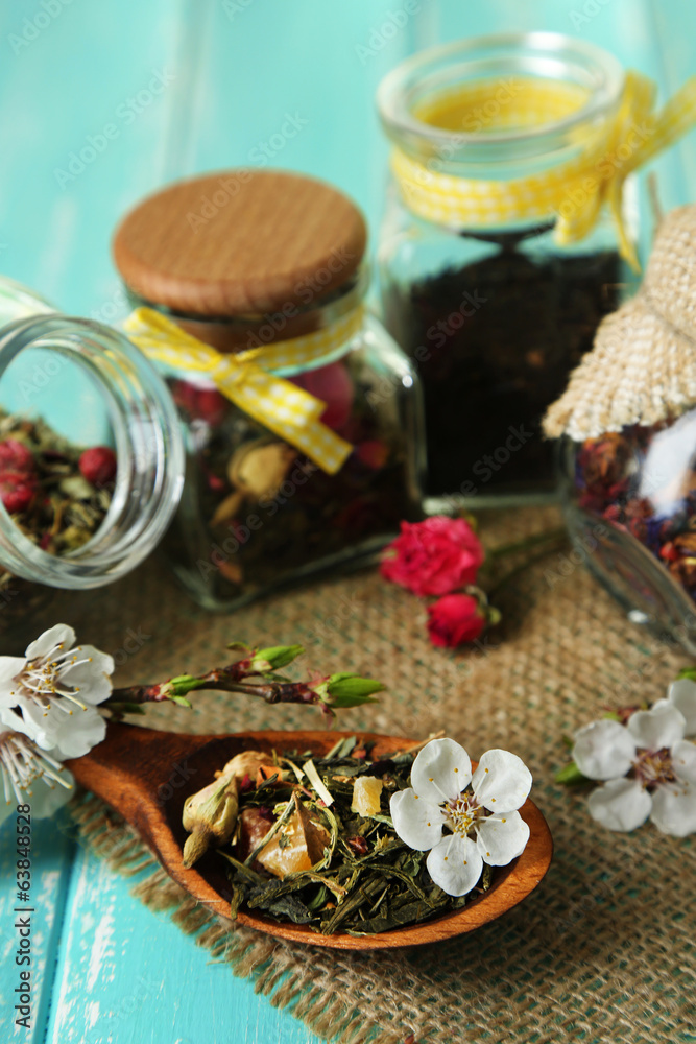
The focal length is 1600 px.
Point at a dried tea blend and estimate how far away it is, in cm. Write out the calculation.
Position in the image: (337, 844)
Endpoints: (239, 798), (458, 908)
Apparent size = √((458 − 239)² + (908 − 798)²) = 245 px
Actual size ≈ 4.8 cm
Depth = focal length × actual size ÷ apparent size = 1600 × 4.8 ÷ 245 = 31.3 cm
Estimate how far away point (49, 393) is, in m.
0.398
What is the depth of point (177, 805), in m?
0.326
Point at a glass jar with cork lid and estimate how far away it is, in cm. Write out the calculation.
Position in the image: (270, 379)
Endpoints: (226, 172), (311, 573)
Apparent size = √((311 − 226)² + (573 − 172)²) = 410 px
Actual size ≈ 9.9 cm
Depth = focal length × actual size ÷ apparent size = 1600 × 9.9 ÷ 410 = 38.6 cm
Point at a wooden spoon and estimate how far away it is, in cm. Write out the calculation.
Position in the image: (195, 761)
Endpoints: (70, 761), (521, 899)
Apparent size = √((521 − 70)² + (899 − 761)²) = 472 px
Actual size ≈ 9.7 cm
Depth = focal length × actual size ÷ apparent size = 1600 × 9.7 ÷ 472 = 32.9 cm
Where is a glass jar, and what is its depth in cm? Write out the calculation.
Position in the image: (499, 246)
Endpoints: (482, 505), (511, 33)
Apparent size = √((511 − 482)² + (505 − 33)²) = 473 px
Actual size ≈ 12.0 cm
Depth = focal length × actual size ÷ apparent size = 1600 × 12.0 ÷ 473 = 40.6 cm
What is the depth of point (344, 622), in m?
0.402
